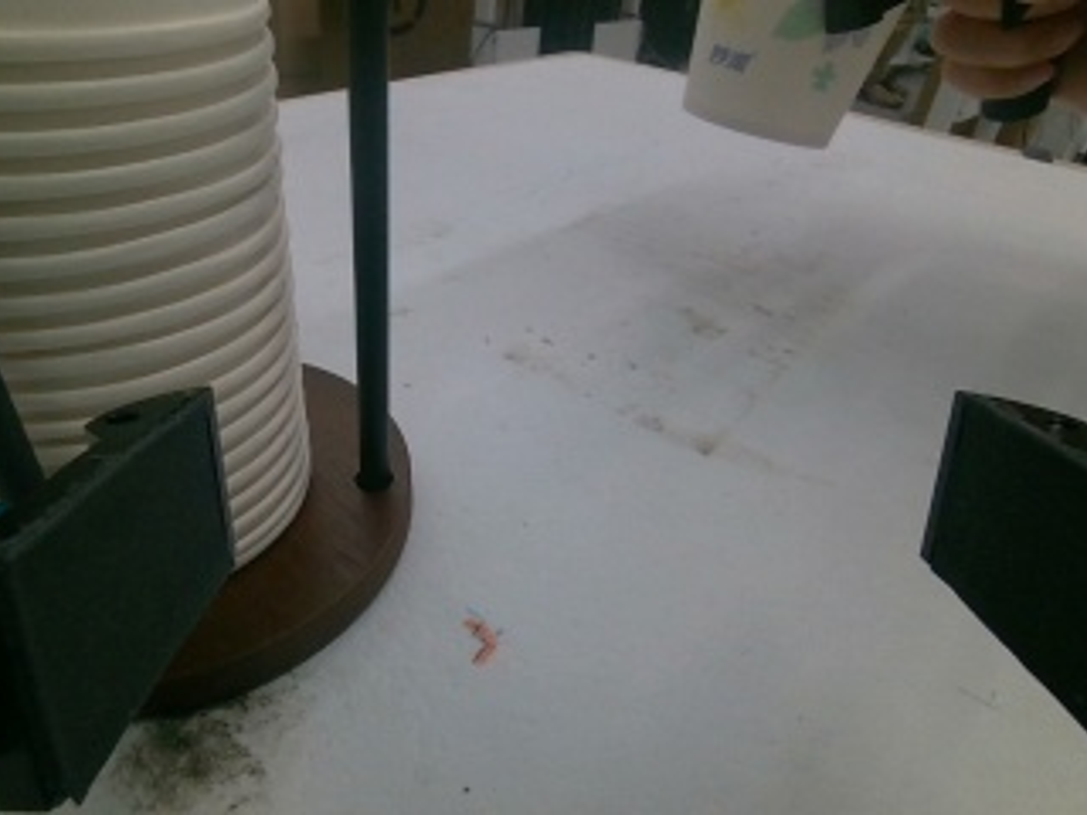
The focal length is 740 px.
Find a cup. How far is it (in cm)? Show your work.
Pixel: (776, 73)
Endpoints: (690, 64), (862, 75)
Size in the image = √((862 - 690)² + (75 - 64)²) = 172 px
Real size ≈ 5.6 cm
Distance = focal length × real size / size in the image = 740 × 5.6 / 172 = 24.1 cm
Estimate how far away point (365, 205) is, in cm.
13.0
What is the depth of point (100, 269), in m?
0.10
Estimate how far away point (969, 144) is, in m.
0.54
